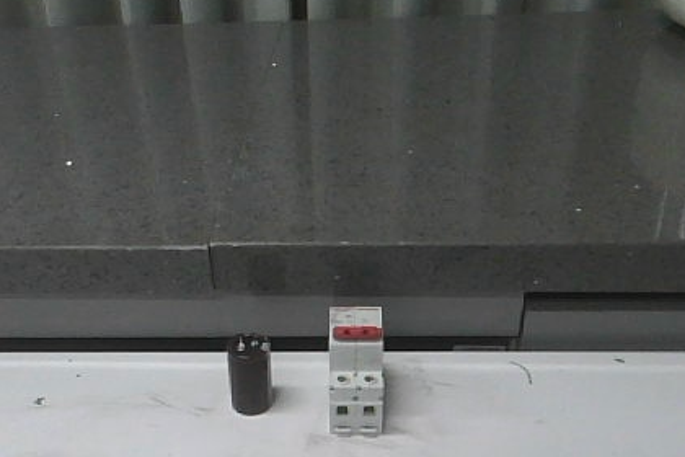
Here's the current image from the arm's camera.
Seen from the camera, does reaching the breaker from its right put the hand between the dark cylinder at [247, 350] and the breaker?
No
If the arm adds an item to the right end of the row formed by the dark cylinder at [247, 350] and the breaker, which one does it go next to, the breaker or the dark cylinder at [247, 350]?
The breaker
